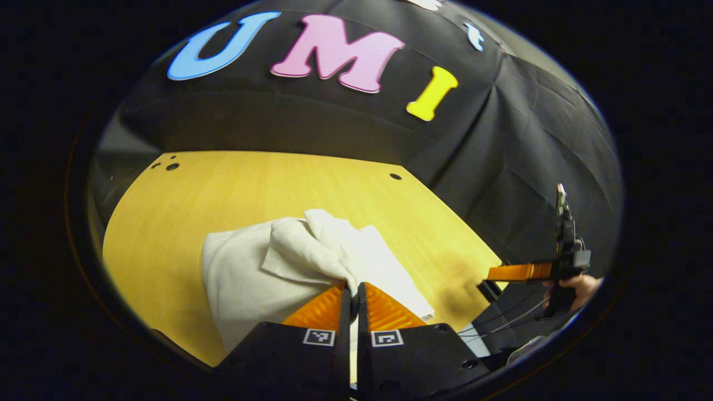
Operator: the yellow bench at (x=234, y=184) further than 35 inches from cam
Reply YES or NO.
Robot: NO
Operator: Give me the direct distance from the yellow bench at (x=234, y=184) to the surface at (x=348, y=158).
Robot: Approximately 18.3 inches
Operator: Where along the depth axis is the surface at (x=269, y=115), counting from the camera?
Robot: Approximately 17.5 inches
